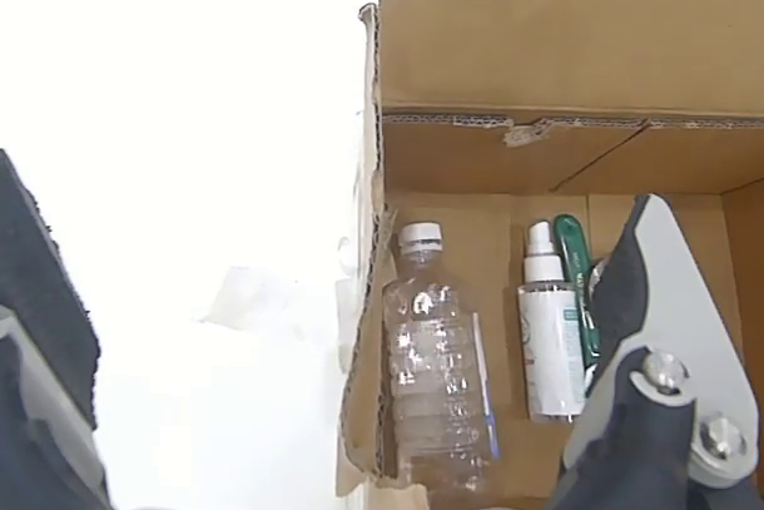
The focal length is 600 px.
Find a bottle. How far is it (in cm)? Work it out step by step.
Pixel: (431, 323)
Edges: (424, 222), (449, 495)
Size in the image = sqrt((449 - 424)**2 + (495 - 222)**2) = 274 px
Actual size ~ 17.5 cm
Distance = focal length * actual size / size in the image = 600 * 17.5 / 274 = 38.3 cm
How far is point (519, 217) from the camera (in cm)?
46.4
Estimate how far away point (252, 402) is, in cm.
43.0
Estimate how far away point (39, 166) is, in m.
0.469
